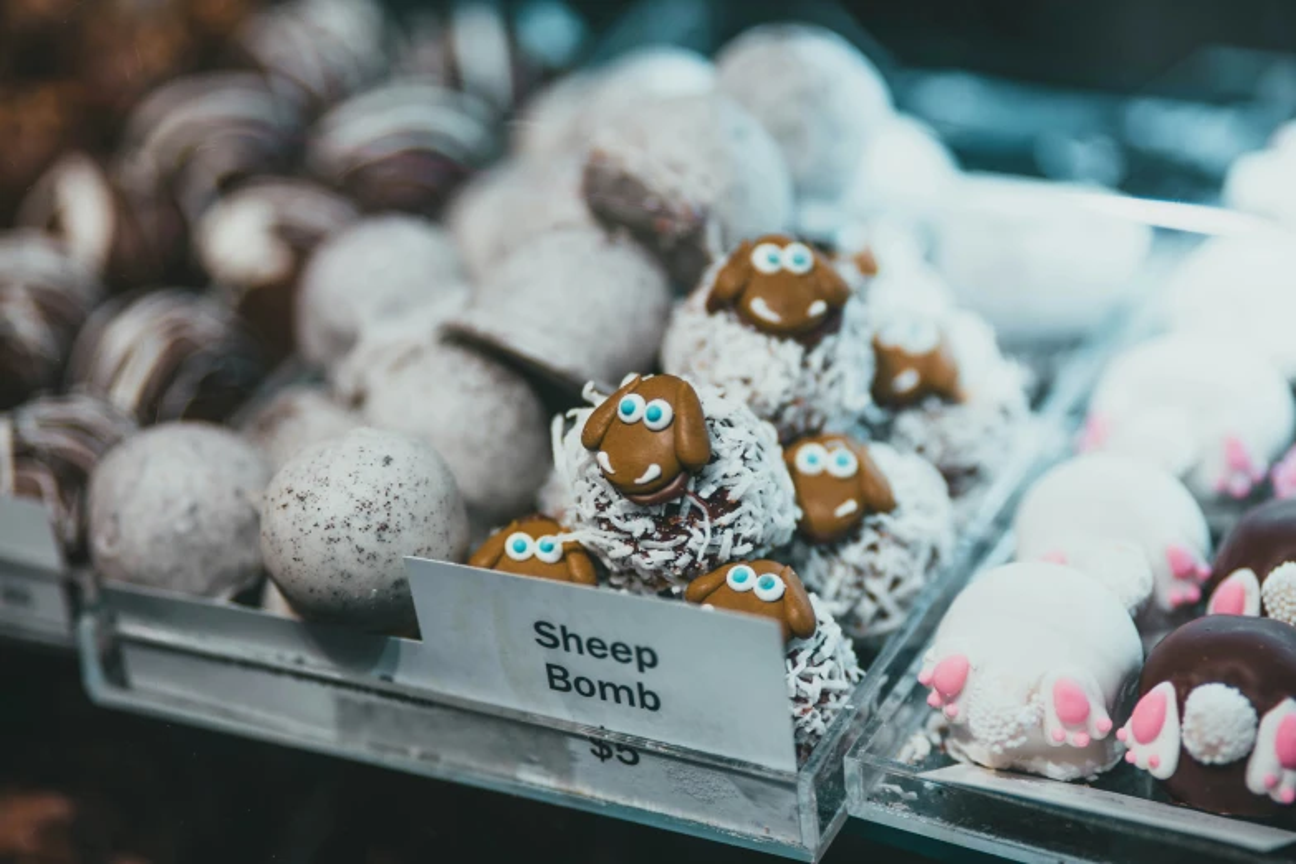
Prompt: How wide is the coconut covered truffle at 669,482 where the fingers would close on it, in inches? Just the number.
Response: 1.7

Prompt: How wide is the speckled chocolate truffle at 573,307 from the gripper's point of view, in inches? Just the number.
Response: 1.8

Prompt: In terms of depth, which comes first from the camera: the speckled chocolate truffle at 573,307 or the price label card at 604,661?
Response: price label card

